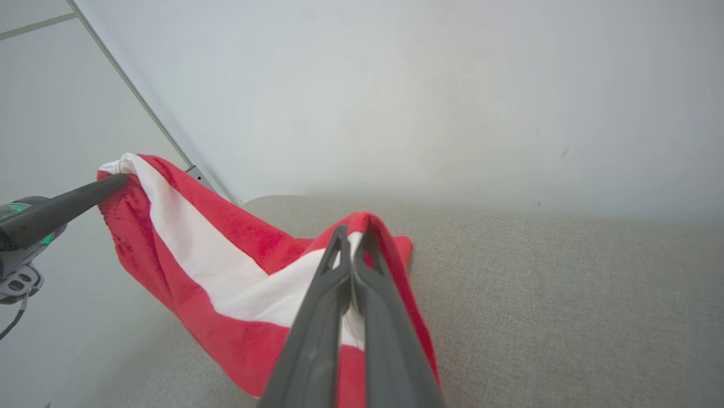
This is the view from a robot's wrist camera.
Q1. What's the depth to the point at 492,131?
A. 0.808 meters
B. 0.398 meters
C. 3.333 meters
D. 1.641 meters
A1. B

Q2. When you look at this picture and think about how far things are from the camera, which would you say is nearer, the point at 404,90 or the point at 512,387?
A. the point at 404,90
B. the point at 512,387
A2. B

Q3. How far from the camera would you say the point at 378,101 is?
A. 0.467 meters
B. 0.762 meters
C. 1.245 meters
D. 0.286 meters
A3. A

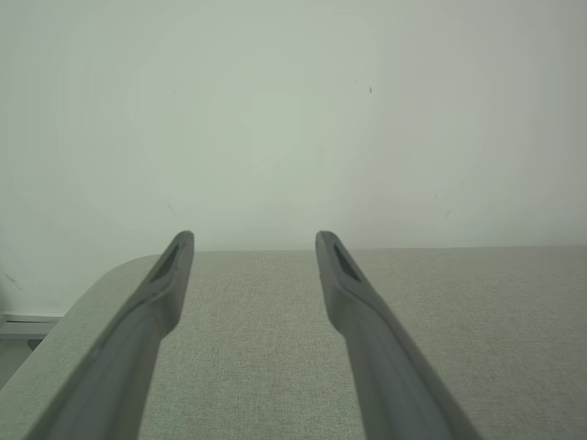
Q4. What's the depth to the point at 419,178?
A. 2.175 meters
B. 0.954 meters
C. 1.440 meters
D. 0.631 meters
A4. D

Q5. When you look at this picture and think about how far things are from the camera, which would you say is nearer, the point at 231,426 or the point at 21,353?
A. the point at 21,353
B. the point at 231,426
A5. B

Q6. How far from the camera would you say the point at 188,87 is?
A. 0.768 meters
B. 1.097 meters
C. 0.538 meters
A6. C

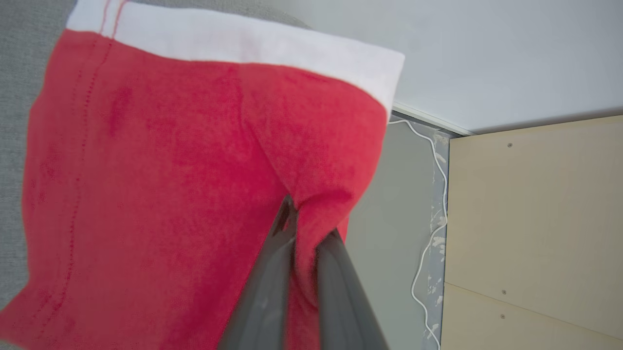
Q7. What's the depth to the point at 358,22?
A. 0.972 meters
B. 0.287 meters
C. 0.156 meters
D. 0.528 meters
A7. B

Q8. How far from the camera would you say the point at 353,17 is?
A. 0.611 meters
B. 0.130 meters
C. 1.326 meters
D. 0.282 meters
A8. D

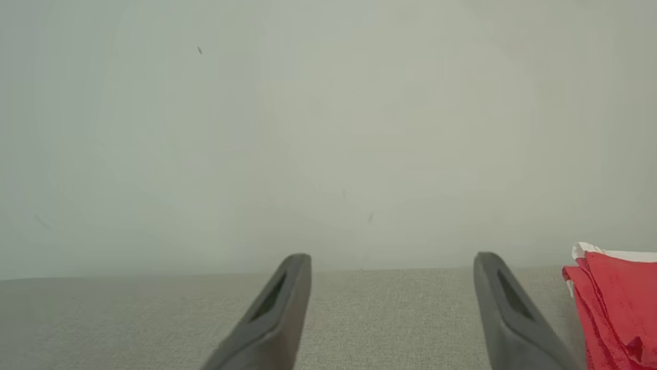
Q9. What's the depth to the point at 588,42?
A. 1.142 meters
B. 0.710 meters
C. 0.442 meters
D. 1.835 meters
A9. C

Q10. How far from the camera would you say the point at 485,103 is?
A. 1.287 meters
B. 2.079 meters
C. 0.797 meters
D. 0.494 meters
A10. D

